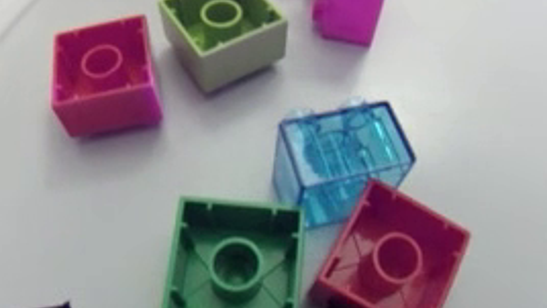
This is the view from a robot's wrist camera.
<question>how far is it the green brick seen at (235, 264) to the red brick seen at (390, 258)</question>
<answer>Approximately 0.041 m.</answer>
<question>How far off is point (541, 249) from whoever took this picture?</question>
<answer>Approximately 0.136 m.</answer>
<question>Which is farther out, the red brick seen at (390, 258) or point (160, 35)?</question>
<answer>Point (160, 35).</answer>
